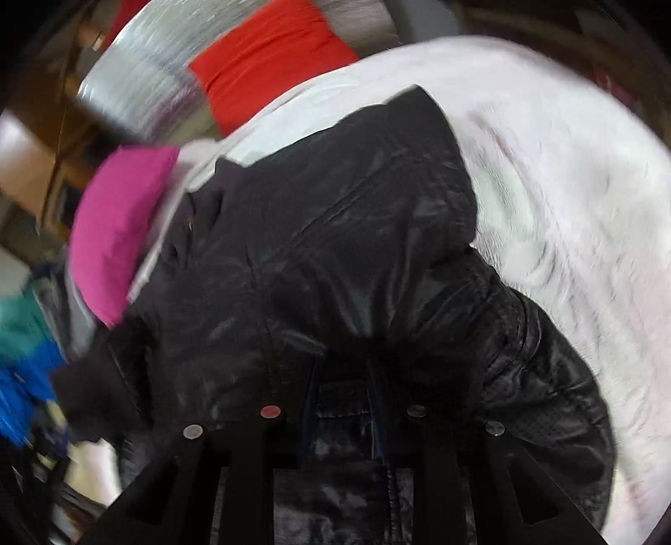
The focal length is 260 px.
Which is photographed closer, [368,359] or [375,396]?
[375,396]

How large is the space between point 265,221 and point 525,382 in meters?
0.186

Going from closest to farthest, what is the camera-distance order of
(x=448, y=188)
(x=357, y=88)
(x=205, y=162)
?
1. (x=448, y=188)
2. (x=357, y=88)
3. (x=205, y=162)

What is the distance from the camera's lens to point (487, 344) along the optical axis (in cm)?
8.9

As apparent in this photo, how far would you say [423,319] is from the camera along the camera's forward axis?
4.02 inches

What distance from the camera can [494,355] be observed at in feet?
0.289

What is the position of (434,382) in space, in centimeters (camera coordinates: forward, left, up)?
(9.8, -3.9, -3.6)

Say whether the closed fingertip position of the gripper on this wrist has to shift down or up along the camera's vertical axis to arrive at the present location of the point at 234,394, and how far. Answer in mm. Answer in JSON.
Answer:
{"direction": "down", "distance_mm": 25}

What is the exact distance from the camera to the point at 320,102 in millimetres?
305

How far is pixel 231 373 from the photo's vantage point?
147 millimetres

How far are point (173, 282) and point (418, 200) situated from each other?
10.03 inches

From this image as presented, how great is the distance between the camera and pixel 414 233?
11.0 cm

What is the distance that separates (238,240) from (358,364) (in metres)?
0.137

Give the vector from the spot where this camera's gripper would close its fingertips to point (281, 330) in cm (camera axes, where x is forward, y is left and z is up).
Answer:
(0.9, 3.3, 1.7)

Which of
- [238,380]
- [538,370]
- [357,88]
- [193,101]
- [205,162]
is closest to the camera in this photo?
[538,370]

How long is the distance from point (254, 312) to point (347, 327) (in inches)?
2.53

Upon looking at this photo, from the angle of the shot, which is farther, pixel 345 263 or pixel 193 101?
pixel 193 101

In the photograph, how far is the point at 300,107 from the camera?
0.329 m

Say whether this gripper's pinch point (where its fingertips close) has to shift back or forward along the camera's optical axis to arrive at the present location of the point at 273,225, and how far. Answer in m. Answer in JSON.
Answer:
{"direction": "forward", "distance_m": 0.039}

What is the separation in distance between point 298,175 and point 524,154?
0.585 ft

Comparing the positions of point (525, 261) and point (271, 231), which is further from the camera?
point (271, 231)

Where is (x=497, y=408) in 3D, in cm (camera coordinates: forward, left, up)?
(8.9, -6.9, -5.0)

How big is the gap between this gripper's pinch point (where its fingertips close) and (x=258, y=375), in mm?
49

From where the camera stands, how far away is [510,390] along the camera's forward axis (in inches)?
3.42

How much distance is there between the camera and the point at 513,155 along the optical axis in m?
0.143

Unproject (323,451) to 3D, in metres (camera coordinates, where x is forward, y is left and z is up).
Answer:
(0.101, 0.008, -0.070)

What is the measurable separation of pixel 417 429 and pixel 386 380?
26 millimetres
